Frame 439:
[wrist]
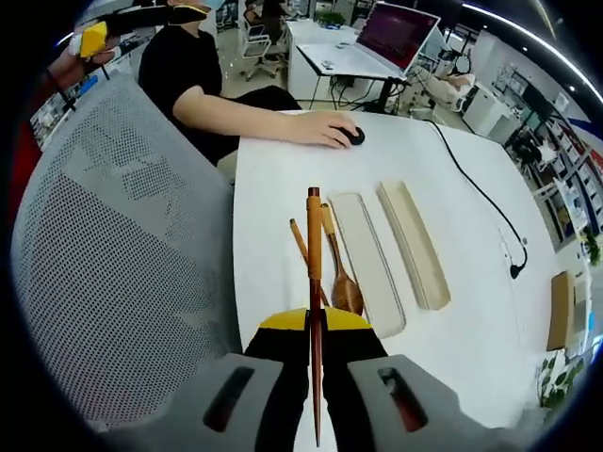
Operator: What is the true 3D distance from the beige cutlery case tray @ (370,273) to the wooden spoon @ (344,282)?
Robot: 4.7 centimeters.
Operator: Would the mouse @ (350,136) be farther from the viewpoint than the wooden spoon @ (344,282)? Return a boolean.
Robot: True
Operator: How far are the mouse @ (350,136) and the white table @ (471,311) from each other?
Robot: 43.1 centimeters.
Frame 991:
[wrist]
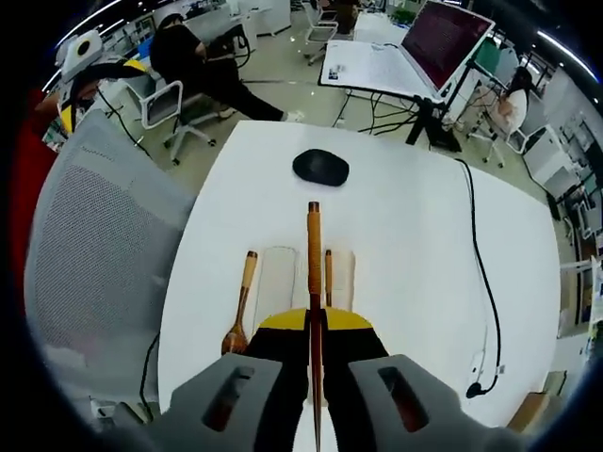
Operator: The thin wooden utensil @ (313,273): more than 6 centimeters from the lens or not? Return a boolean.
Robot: True
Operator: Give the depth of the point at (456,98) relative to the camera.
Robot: 118.1 centimeters.
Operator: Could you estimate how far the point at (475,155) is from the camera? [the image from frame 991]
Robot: 147.5 centimeters.
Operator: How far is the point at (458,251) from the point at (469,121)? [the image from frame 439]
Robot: 357.9 centimeters.
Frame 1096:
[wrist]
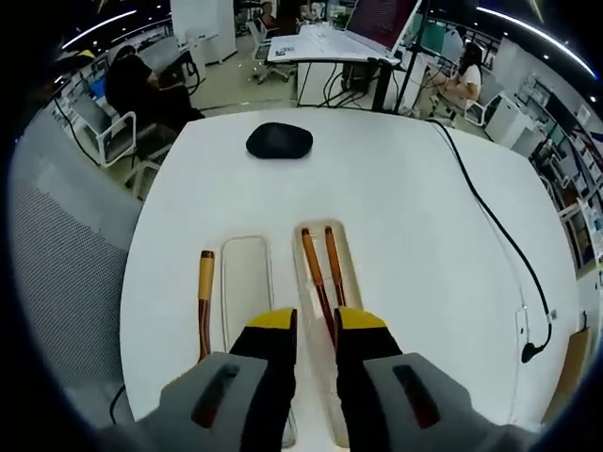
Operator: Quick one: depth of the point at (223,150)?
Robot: 28.7 centimeters.
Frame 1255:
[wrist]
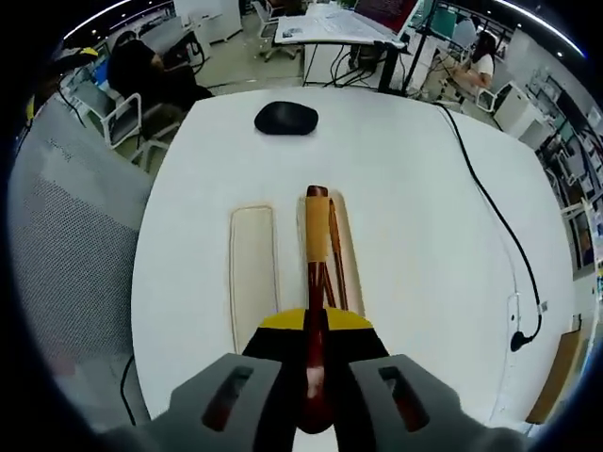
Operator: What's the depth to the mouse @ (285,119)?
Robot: 26.9 centimeters.
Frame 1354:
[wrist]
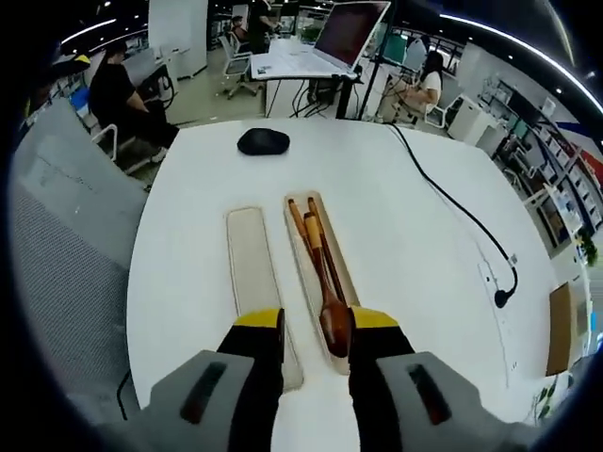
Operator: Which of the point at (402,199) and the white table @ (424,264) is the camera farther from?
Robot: The point at (402,199).
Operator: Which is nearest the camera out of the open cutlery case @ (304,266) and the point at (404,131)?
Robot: The open cutlery case @ (304,266).
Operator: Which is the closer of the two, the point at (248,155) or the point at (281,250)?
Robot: The point at (281,250).
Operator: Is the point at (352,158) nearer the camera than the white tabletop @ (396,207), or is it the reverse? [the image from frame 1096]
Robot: The white tabletop @ (396,207).
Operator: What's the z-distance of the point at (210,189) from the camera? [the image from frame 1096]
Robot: 24.5 centimeters.
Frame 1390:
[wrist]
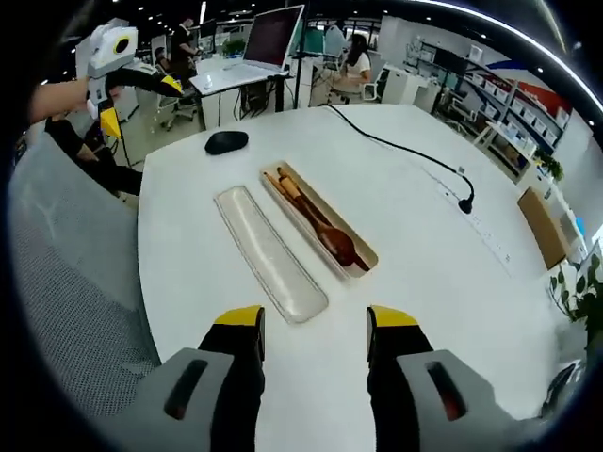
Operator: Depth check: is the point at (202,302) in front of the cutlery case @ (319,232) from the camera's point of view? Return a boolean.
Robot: True
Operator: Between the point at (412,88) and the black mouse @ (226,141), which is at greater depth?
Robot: The point at (412,88).
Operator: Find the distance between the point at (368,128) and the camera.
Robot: 52.5 centimeters.
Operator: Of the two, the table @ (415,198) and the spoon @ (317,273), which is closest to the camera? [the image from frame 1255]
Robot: The spoon.
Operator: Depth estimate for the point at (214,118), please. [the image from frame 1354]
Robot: 183.1 centimeters.
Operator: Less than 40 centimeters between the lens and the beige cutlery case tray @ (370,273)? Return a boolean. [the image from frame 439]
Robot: True
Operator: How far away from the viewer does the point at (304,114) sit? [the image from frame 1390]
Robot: 54.1 centimeters.
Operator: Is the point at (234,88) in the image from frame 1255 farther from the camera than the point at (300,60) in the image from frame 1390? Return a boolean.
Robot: True
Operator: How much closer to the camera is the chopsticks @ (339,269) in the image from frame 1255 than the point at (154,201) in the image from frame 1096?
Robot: 3.5 centimeters.
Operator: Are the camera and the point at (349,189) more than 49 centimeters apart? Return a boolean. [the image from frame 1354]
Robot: False
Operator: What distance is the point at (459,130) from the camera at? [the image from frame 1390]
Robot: 319.5 centimeters.
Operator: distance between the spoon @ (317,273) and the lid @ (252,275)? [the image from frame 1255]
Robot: 10.2 centimeters.
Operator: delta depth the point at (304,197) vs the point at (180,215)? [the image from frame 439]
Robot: 11.6 centimeters.
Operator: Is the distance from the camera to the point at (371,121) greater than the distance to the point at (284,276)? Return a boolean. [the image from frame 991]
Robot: True
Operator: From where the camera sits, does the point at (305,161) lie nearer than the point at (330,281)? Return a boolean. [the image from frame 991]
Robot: False
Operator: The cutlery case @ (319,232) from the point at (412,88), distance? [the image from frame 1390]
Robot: 383.4 centimeters.
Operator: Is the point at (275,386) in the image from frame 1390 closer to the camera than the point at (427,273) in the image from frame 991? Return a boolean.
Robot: True
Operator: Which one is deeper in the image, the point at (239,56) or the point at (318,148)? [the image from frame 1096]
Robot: The point at (239,56).
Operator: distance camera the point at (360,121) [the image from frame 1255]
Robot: 30.4 centimeters.
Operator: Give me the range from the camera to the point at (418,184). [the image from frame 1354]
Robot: 36.8 centimeters.
